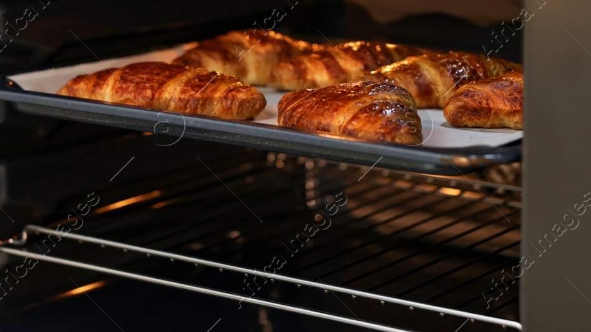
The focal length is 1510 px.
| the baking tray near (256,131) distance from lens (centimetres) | 102.7 |
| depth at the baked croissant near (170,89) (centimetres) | 120.1 |
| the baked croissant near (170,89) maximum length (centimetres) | 16.2 |
